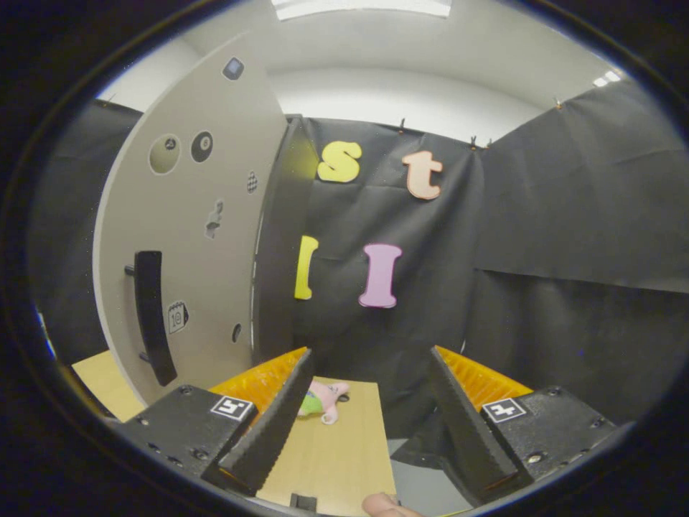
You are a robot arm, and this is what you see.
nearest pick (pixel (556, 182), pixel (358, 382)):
Pixel (556, 182)
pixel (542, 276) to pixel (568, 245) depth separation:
0.105 metres
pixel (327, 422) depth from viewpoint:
0.551 metres
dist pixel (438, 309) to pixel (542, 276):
0.513 metres
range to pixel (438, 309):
0.963 metres
